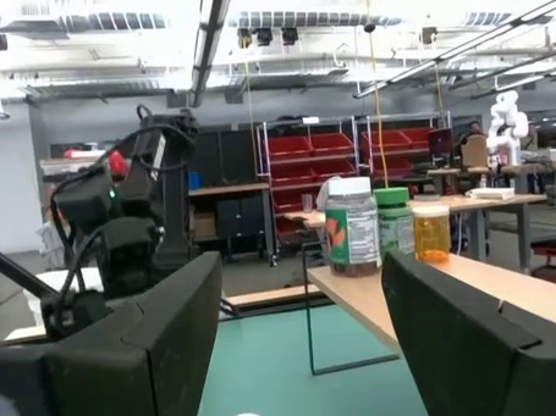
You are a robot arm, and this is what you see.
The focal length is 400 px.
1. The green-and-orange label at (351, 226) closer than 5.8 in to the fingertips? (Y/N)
N.
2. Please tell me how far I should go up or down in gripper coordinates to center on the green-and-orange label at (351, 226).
Down: 5.3 in.
